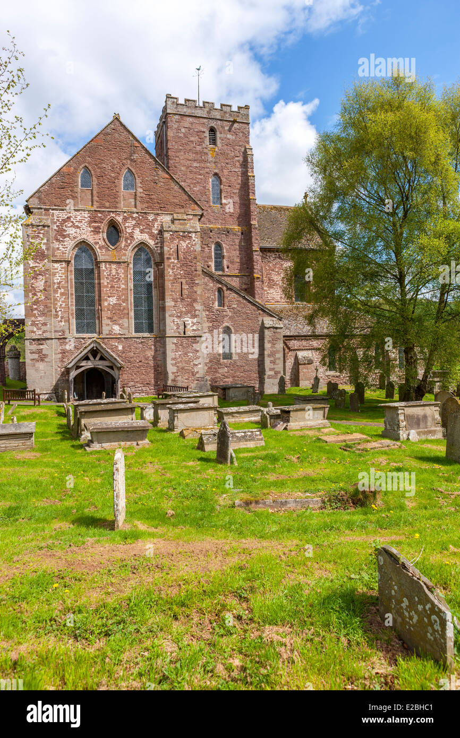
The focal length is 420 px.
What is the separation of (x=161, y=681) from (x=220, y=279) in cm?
2431

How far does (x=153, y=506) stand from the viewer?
7.94 metres

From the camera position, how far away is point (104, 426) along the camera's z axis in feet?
43.1

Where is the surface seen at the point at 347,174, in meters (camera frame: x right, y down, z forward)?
(5.71, -9.48, 20.59)

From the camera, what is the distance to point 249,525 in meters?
7.01

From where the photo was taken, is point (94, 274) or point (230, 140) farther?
point (230, 140)

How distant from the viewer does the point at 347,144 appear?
2130cm

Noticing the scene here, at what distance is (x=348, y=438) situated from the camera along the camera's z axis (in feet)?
45.5

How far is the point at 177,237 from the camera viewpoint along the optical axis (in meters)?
24.7

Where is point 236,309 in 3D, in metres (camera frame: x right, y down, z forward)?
(0.39, -3.80, 27.16)

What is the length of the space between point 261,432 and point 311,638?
10.1 m

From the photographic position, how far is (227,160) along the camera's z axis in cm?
3253

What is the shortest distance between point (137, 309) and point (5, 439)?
43.8 ft

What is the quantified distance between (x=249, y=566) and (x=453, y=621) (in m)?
2.29

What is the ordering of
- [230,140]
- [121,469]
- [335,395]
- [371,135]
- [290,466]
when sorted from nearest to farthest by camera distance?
[121,469] → [290,466] → [371,135] → [335,395] → [230,140]

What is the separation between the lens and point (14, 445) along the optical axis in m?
12.6

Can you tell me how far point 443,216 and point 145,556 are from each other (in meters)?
18.8

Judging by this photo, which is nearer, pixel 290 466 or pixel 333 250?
pixel 290 466

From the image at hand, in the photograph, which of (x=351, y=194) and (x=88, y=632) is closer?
(x=88, y=632)

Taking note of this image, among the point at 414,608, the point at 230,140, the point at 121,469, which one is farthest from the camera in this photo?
the point at 230,140

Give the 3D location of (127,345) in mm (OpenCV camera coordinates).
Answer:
(-5824, -1316, 24078)

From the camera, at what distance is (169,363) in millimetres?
24312

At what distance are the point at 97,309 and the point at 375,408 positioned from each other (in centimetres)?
1608
